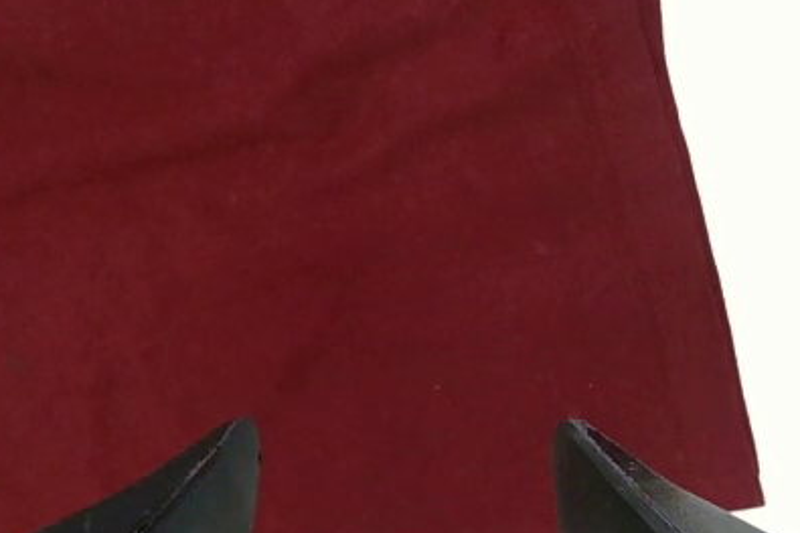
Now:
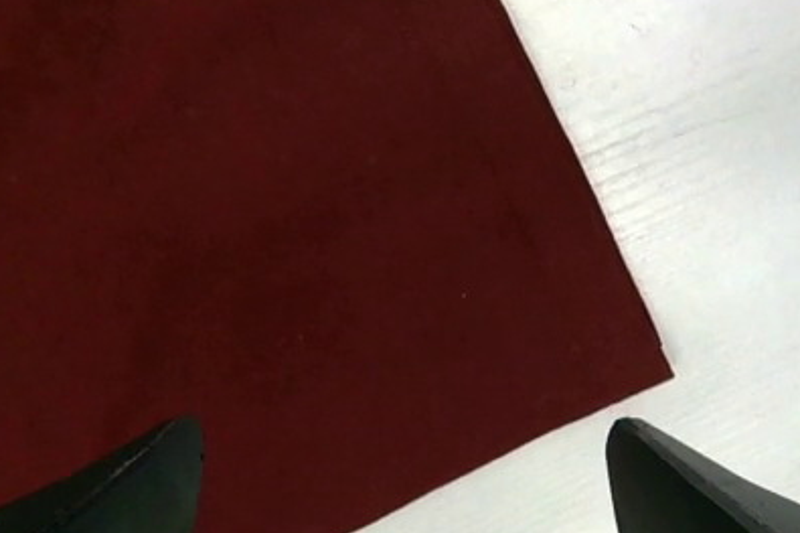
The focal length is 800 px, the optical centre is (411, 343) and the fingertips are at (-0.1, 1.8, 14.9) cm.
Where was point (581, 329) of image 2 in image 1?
[688, 442]
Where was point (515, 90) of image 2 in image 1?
[679, 217]
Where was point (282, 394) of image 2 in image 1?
[407, 434]
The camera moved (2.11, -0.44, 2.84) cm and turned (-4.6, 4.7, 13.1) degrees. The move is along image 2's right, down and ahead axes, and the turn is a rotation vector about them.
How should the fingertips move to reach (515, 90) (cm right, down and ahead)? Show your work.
Match in image 1: (679, 217)
Lens distortion: small
Without the rotation = (679, 217) rotated by (4.6, -4.7, -13.1) degrees = (570, 104)
Parallax in x = 570 − 515 = 55 px
Pixels from centre = 570 − 411 = 159 px
Depth = (focal length × move right − pixels from centre × move ahead) / parallax = (800 × 2.11 − 159 × 2.84) / 55 = (1688 − 451.56) / 55 = 1236.44 / 55 = 22.5 cm
Right of the camera = (x − centre x) × depth / focal length = (515 − 411) × 22.5 / 800 = 2.9 cm
Down from the camera = (y − centre y) × depth / focal length = (90 − 343) × 22.5 / 800 = -7.1 cm
From the fingertips = (right, down, depth) − fingertips = (2.9, -7.1, 22.5) − (-0.1, 1.8, 14.9) = (3.0, -8.9, 7.6) cm
Is that point where the fingertips would close? no
